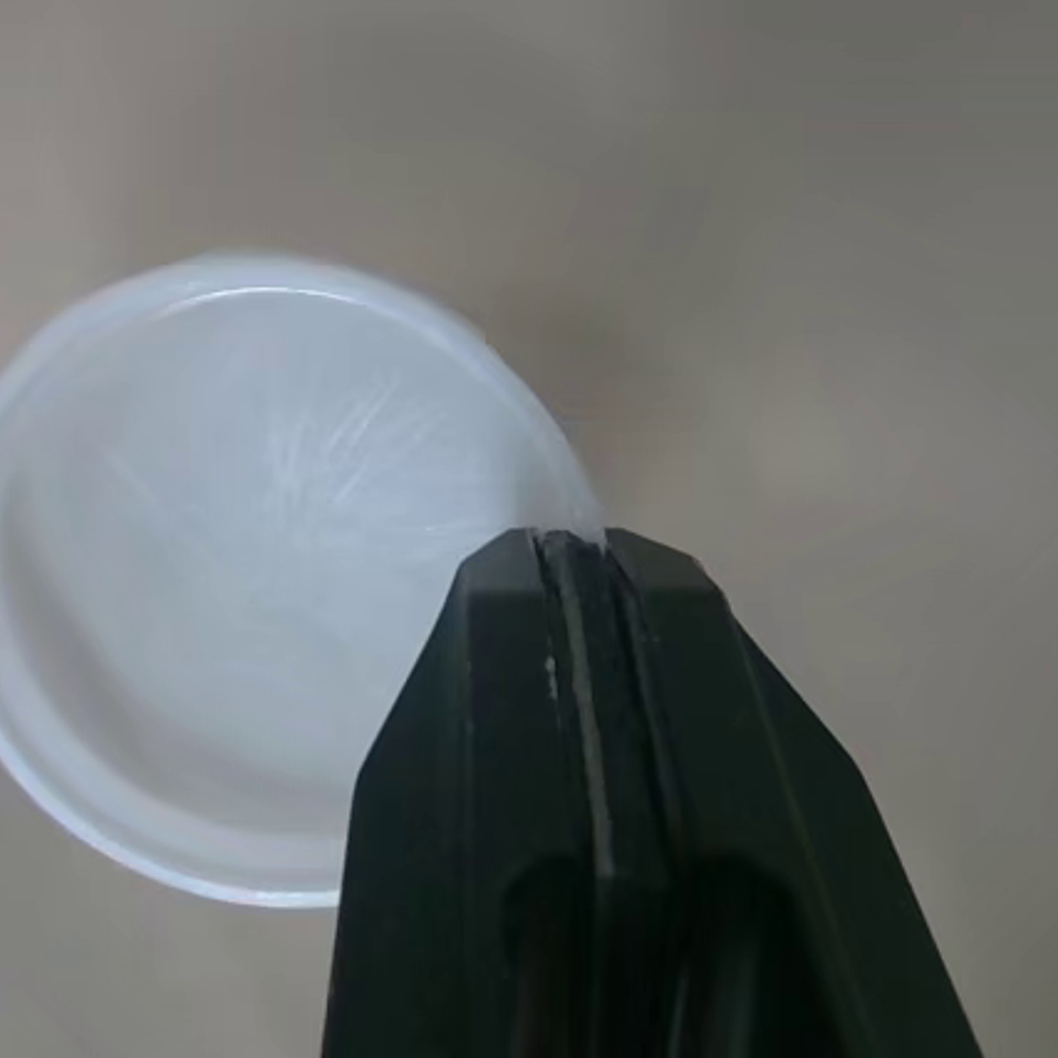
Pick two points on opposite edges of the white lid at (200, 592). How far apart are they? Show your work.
True size ~ 6.7 cm
Opposite edges: (45, 809), (416, 294)
Apparent size = sqrt((416 - 45)**2 + (809 - 294)**2) = 635 px
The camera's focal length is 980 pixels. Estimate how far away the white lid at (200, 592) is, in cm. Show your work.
Depth = focal length * true size / apparent size = 980 * 6.7 / 635 = 10.3 cm
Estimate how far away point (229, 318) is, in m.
0.10
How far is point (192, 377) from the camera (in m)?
0.11
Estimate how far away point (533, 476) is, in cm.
10.1
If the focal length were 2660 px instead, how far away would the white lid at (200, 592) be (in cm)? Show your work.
Depth = focal length * true size / apparent size = 2660 * 6.7 / 635 = 28.1 cm
